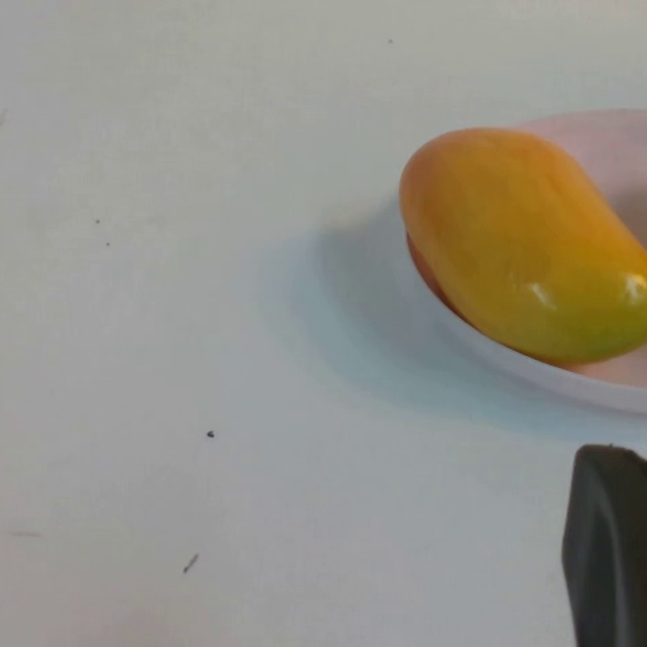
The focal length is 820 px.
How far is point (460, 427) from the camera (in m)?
0.282
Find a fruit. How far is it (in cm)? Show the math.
Pixel: (523, 245)
Opposite edges: (454, 308), (600, 192)
Apparent size = sqrt((600 - 454)^2 + (308 - 192)^2) = 186 px
Physical size: about 6.4 cm
Depth = focal length * physical size / apparent size = 820 * 6.4 / 186 = 28.2 cm
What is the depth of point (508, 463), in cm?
26.9
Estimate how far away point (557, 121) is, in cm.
38.6
